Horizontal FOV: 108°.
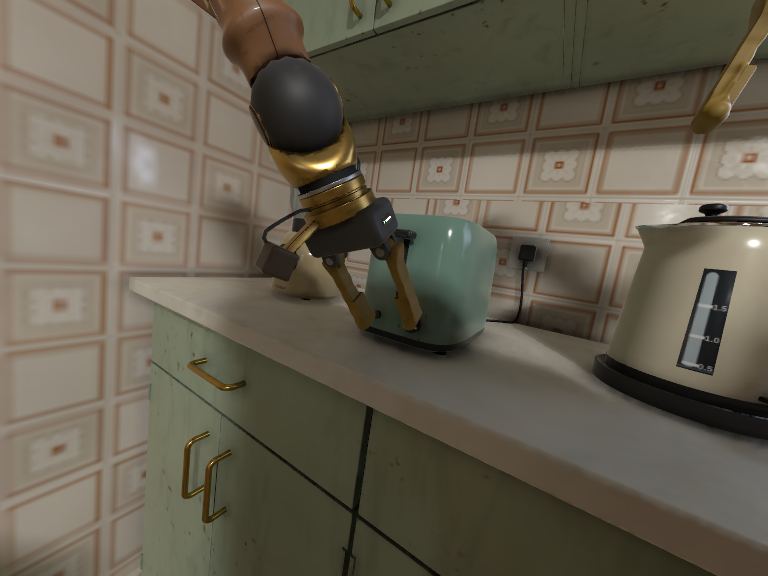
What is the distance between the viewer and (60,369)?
1.852 ft

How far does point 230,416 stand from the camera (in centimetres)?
48.2

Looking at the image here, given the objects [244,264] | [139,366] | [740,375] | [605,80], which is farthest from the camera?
[244,264]

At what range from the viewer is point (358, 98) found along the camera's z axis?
2.742ft

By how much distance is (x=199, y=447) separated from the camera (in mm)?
543

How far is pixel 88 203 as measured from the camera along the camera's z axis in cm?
55.6

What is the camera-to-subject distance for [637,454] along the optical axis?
22.3 centimetres

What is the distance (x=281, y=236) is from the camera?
0.943 metres

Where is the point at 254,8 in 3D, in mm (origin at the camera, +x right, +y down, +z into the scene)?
(-88, -189, 191)

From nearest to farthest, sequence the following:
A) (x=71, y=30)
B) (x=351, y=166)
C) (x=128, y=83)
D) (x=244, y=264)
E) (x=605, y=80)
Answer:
(x=351, y=166) < (x=71, y=30) < (x=128, y=83) < (x=605, y=80) < (x=244, y=264)

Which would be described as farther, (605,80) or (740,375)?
(605,80)

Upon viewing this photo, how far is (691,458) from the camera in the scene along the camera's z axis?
0.747 ft

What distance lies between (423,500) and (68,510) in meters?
0.835

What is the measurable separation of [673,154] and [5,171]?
1.223 m

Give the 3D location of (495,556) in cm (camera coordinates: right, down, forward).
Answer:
(10.2, 24.5, 25.8)

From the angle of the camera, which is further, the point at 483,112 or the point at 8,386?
the point at 483,112

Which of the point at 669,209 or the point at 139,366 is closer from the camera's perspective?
the point at 669,209

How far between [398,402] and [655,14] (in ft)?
2.364

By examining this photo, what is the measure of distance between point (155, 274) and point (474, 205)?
823 mm

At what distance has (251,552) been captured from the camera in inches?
18.15

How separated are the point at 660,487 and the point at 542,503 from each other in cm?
8.5

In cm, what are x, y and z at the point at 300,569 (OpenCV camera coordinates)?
(-11.8, 39.8, 39.9)

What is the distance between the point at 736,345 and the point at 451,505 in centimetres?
33.1
